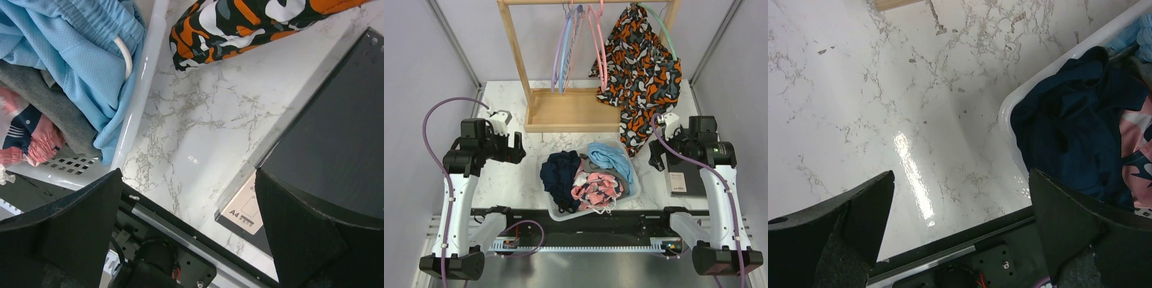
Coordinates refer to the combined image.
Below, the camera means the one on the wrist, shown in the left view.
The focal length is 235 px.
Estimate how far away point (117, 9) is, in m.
0.204
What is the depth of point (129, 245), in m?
0.382
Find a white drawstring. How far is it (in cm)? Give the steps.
Pixel: (124, 54)
Endpoints: (119, 37), (130, 74)
Apparent size = sqrt((130 - 119)^2 + (74 - 37)^2) = 39 px
Real size: about 3.3 cm
Distance = focal length * real size / apparent size = 235 * 3.3 / 39 = 19.9 cm
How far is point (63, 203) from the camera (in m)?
0.094
